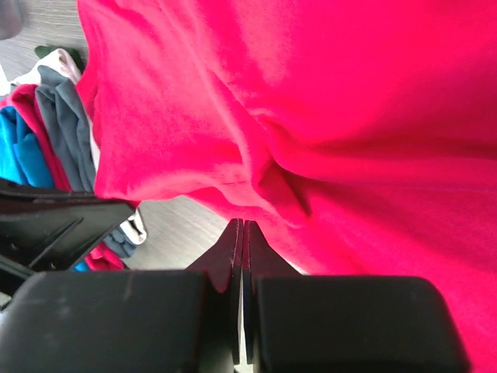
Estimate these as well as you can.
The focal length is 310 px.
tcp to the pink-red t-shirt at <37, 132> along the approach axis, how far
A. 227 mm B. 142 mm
B.

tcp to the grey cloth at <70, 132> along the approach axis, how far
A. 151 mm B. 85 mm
A.

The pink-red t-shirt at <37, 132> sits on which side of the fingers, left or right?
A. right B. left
B.

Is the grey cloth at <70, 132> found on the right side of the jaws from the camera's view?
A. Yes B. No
B.

